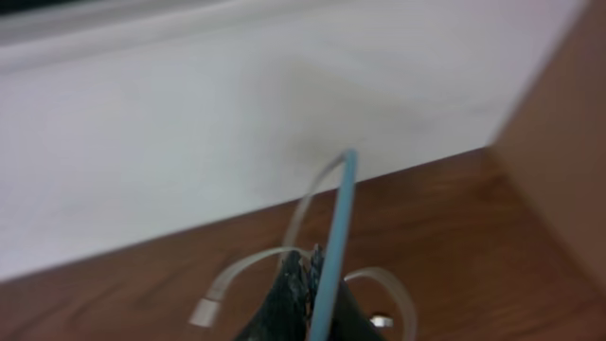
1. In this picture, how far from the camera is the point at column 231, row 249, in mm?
Approximately 529 millimeters.
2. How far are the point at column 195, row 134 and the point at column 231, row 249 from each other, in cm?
Approximately 23.1 centimeters.
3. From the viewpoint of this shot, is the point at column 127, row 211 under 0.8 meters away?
Yes.
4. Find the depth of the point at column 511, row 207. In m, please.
Approximately 0.535 meters.
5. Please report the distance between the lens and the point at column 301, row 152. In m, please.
Approximately 0.476 meters.
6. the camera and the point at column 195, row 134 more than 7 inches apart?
Yes.
